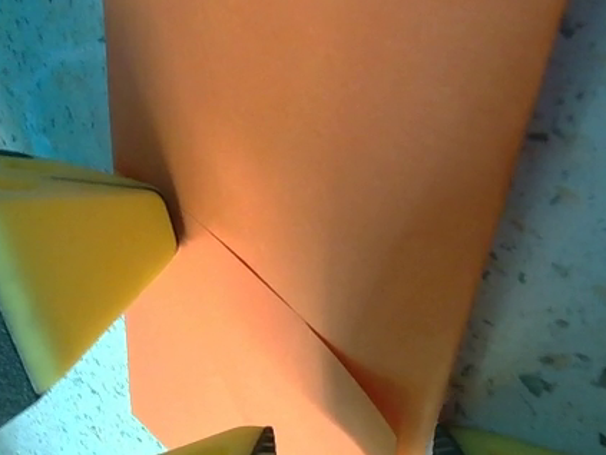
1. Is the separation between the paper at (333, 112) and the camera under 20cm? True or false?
True
